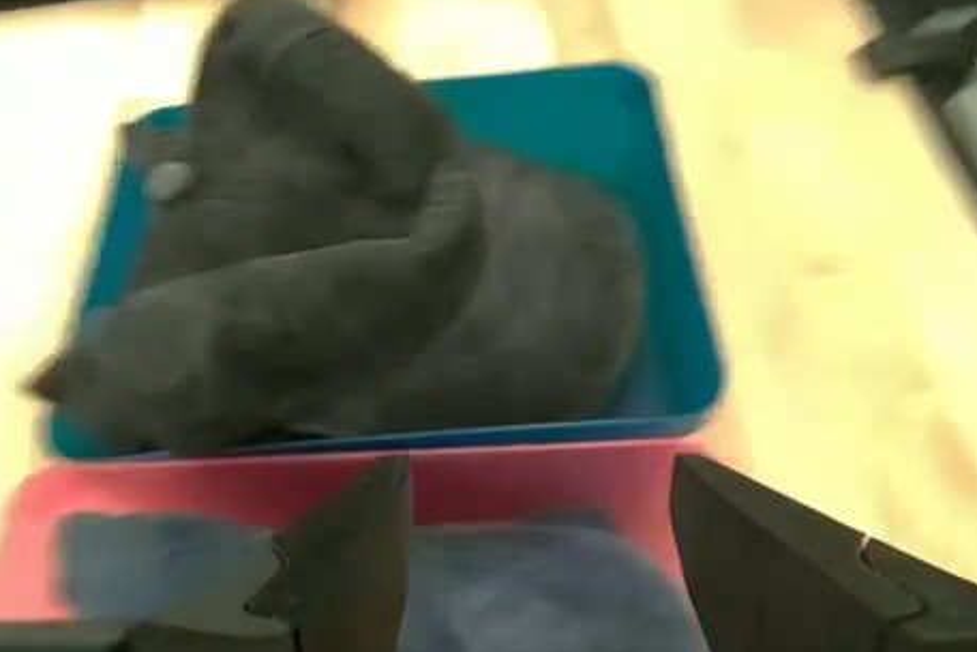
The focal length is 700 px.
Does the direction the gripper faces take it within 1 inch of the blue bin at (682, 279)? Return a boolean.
False
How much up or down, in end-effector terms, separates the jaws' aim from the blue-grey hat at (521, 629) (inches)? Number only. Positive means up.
-3.7
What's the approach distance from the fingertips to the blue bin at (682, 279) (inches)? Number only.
7.2
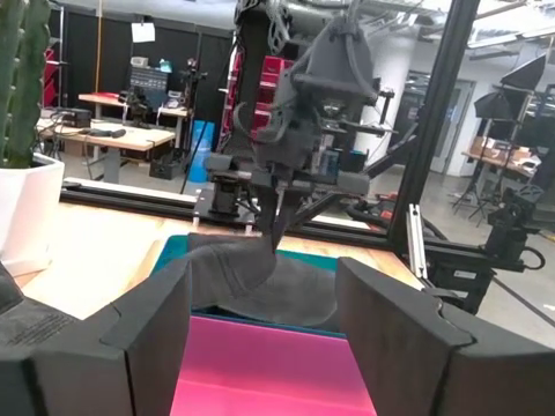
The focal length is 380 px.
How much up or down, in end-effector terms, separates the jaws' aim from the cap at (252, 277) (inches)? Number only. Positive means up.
-5.5
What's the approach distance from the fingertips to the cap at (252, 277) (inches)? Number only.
9.6
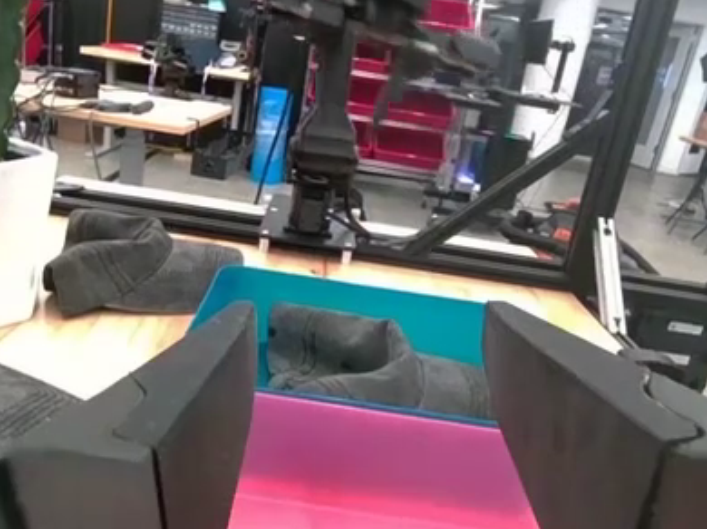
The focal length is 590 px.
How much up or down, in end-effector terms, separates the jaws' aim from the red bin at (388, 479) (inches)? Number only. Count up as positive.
-8.2
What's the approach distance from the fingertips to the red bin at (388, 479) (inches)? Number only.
7.4
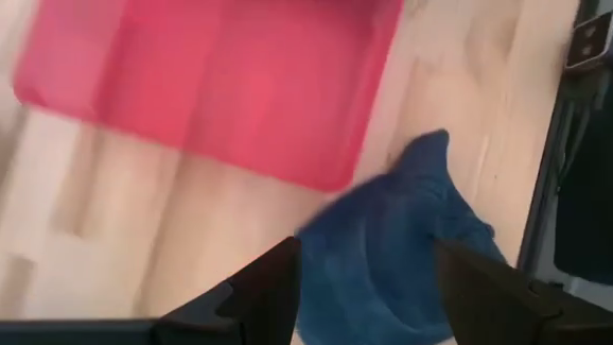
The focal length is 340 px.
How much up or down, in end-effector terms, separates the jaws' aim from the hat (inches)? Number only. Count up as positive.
-3.8
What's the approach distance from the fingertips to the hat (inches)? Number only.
6.0
